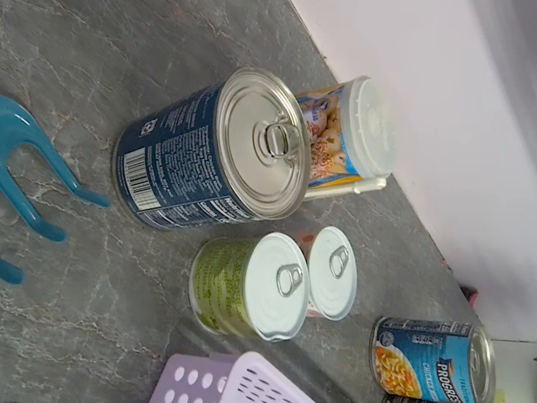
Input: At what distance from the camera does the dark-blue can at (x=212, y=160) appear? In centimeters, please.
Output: 23.0 cm.
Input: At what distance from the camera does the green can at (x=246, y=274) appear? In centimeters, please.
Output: 29.9 cm.
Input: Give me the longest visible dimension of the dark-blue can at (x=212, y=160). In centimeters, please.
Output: 13.2 cm.
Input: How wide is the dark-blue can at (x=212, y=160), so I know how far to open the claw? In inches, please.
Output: 2.9 in.
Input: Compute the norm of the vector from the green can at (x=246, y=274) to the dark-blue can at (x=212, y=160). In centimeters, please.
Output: 10.1 cm.
